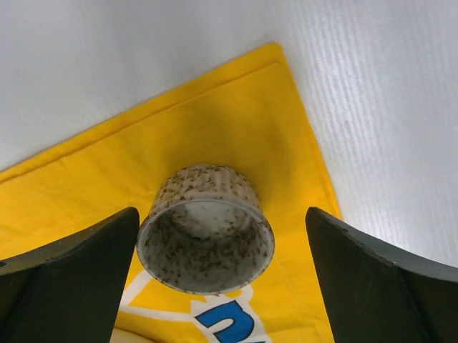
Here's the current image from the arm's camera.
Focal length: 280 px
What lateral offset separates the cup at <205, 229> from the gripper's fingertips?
left: 1.2 centimetres
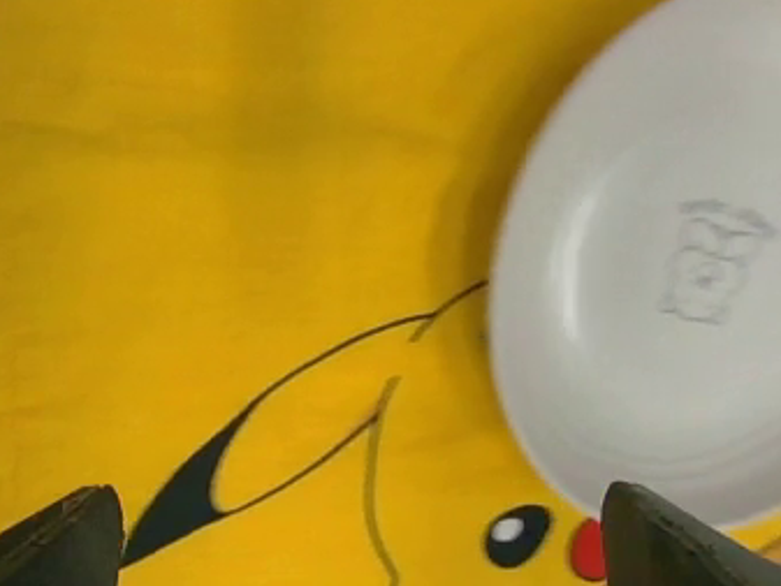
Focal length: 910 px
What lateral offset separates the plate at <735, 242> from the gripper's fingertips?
right: 13.6 centimetres
